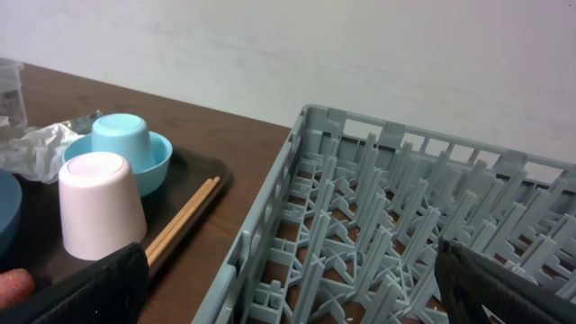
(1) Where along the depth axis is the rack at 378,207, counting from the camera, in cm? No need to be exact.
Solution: 32
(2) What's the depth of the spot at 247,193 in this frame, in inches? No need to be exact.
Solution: 16
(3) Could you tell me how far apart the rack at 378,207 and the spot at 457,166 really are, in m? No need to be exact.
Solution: 0.22
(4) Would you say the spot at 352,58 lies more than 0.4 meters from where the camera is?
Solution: yep
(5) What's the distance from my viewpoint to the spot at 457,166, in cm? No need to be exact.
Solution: 45
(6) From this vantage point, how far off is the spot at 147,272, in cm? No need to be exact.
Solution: 10
